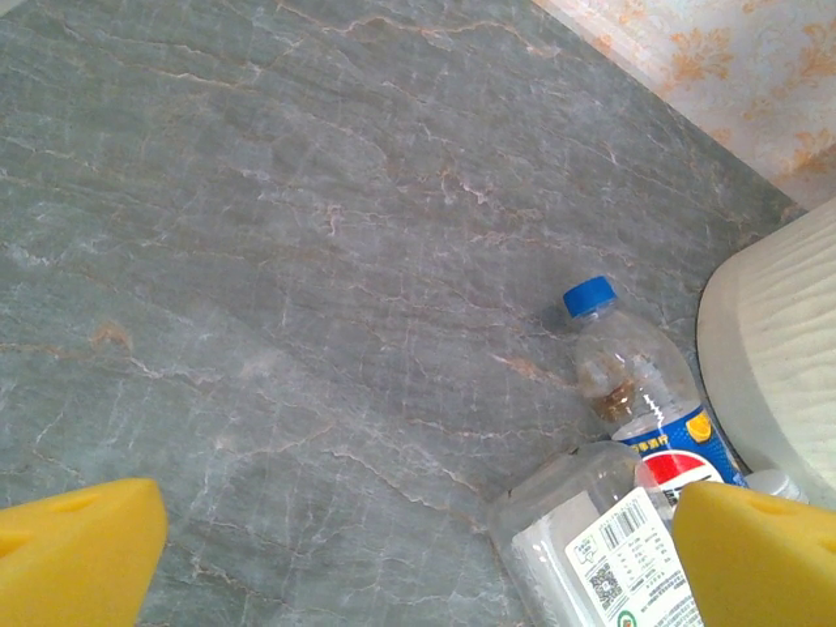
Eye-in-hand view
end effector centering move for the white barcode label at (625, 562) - Right: 10.5 centimeters, down: 15.2 centimeters.
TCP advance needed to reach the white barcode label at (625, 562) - 10.9 centimeters.
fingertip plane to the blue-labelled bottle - 19.2 centimeters.
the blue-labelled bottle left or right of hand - Right.
